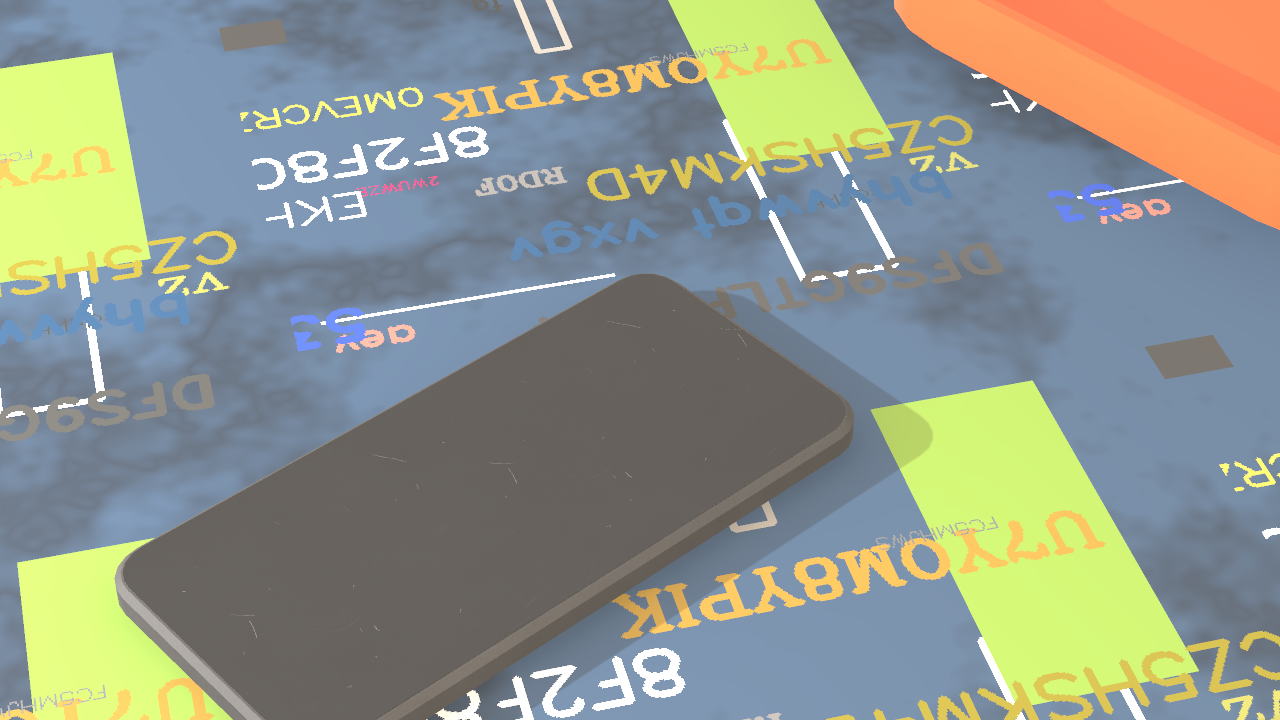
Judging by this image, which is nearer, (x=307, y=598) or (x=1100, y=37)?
(x=307, y=598)

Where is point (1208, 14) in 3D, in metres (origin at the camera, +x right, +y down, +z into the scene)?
(0.160, -0.097, 0.728)

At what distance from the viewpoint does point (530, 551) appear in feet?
1.834

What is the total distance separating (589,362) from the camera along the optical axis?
60.7 cm

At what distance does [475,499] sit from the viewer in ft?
1.876

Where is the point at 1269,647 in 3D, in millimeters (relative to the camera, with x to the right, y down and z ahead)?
(133, 61, 548)

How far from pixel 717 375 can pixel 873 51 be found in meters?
0.155

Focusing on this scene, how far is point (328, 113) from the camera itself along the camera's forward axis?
699mm

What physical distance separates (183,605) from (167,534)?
0.88 inches

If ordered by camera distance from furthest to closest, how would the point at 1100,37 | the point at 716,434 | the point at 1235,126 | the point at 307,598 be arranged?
the point at 1100,37 → the point at 1235,126 → the point at 716,434 → the point at 307,598

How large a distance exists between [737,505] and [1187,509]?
102 millimetres

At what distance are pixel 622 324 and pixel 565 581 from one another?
8.7 cm

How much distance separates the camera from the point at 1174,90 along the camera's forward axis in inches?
27.55

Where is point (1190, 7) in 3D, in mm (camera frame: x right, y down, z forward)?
(156, -100, 731)

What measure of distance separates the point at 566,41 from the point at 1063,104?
0.140 meters

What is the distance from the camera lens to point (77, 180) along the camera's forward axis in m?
0.677

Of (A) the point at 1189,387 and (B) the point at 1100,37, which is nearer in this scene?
(A) the point at 1189,387

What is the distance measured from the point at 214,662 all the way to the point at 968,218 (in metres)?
0.236

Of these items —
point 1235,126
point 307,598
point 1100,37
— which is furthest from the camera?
point 1100,37

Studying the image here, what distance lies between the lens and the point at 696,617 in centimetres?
55.5

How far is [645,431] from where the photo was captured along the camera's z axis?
1.931 ft

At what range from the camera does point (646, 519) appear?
1.859 feet
